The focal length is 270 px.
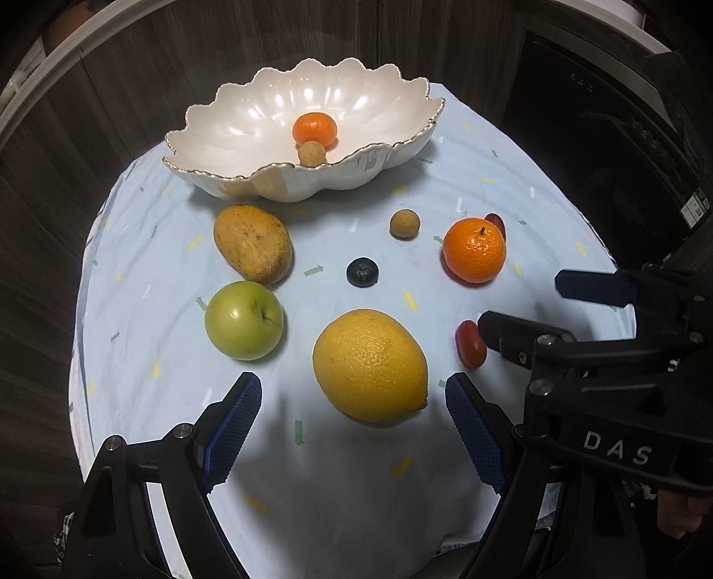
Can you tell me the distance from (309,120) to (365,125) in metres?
0.081

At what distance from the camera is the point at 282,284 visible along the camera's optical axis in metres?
0.189

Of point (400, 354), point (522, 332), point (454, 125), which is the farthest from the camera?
point (454, 125)

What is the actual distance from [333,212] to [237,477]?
0.208m

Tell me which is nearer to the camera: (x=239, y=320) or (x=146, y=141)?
(x=239, y=320)

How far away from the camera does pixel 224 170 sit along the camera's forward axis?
0.240 meters

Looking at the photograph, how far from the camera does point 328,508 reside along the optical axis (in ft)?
0.408

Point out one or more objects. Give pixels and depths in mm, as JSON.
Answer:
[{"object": "red grape tomato", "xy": [470, 344], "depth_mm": 155}, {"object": "big lemon", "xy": [370, 365], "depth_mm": 116}, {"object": "green apple", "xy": [243, 320], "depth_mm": 137}, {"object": "white scalloped bowl", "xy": [312, 187], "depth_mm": 179}, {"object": "blueberry", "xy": [362, 271], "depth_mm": 182}, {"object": "mandarin", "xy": [314, 129], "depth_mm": 225}]

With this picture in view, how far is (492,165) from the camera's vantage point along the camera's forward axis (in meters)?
0.241

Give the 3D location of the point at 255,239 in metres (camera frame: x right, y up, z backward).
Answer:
(-0.066, 0.043, -0.175)

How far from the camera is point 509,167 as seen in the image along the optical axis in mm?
238

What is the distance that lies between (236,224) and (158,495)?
0.205 m

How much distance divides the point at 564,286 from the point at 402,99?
0.859ft

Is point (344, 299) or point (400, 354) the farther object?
point (344, 299)

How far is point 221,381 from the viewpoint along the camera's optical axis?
0.159 m

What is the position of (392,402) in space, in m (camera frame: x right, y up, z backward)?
(0.018, -0.044, -0.116)

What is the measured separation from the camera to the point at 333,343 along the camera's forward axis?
4.92 inches

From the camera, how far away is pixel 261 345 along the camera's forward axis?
0.146 metres
